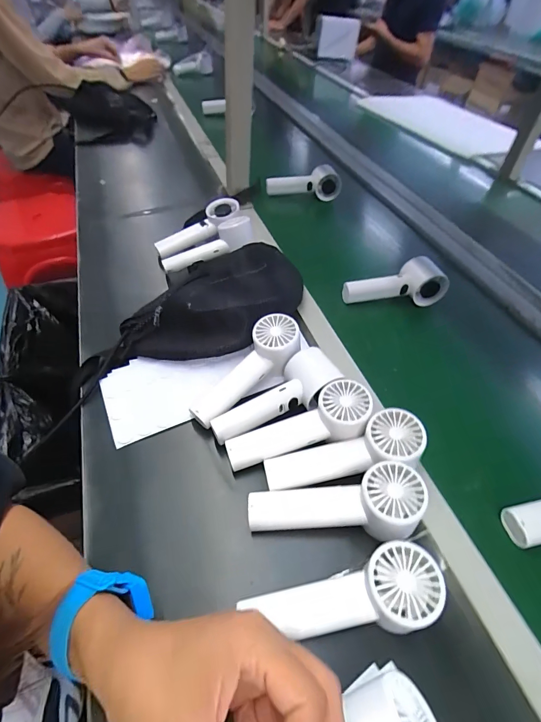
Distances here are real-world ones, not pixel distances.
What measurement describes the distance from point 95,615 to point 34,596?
0.224 ft

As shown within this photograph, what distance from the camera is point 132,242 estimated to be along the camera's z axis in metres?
0.78

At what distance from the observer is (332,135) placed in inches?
43.69

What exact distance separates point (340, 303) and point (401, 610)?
15.89 inches

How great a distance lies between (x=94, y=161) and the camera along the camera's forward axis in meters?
0.89

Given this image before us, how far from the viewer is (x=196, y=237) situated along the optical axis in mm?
626

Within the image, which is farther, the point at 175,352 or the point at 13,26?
the point at 13,26

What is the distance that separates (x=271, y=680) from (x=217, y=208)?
2.051 feet

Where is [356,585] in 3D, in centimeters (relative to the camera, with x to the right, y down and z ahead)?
(6.9, 17.8, 29.0)

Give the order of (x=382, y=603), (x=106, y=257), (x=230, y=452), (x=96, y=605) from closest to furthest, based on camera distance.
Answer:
(x=96, y=605) < (x=382, y=603) < (x=230, y=452) < (x=106, y=257)

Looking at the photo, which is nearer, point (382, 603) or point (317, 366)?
point (382, 603)

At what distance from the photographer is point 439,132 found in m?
1.44

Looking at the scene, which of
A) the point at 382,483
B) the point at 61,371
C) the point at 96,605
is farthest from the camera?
the point at 61,371

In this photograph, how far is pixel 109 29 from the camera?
72.02 inches

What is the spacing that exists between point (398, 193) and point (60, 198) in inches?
46.99

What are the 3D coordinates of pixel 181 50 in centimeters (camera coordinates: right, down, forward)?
(-47.0, -163.0, 191.4)

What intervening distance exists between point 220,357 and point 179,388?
2.56 inches

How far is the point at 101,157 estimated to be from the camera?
907mm

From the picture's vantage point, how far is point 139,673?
0.553 ft

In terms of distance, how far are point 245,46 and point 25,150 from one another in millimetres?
1256

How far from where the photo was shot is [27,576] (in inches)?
9.66

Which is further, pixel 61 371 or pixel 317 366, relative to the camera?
pixel 61 371

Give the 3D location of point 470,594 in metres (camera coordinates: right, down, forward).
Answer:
(0.171, 0.199, 0.311)
